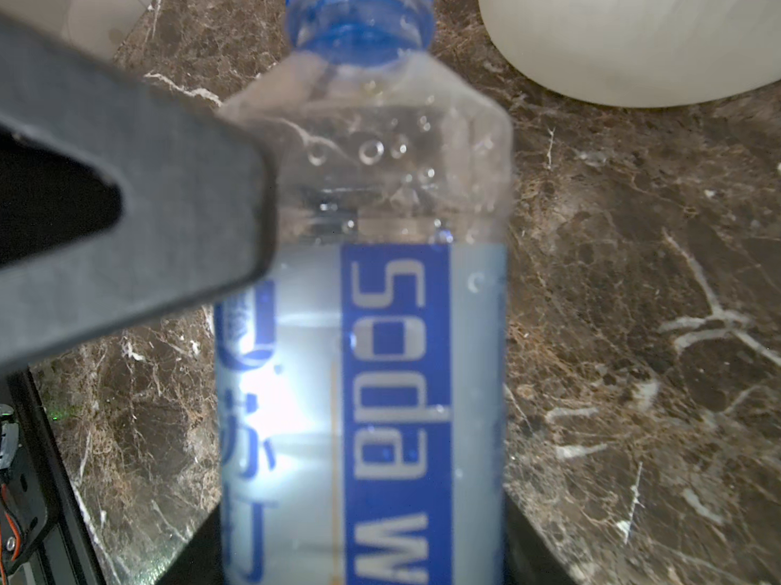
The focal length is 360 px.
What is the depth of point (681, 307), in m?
0.17
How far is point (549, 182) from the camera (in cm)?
20.9
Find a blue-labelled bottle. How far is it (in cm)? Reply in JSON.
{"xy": [360, 345], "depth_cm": 5.1}
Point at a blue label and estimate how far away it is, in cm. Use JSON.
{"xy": [395, 279], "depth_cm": 5.1}
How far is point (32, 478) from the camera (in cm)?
30.1
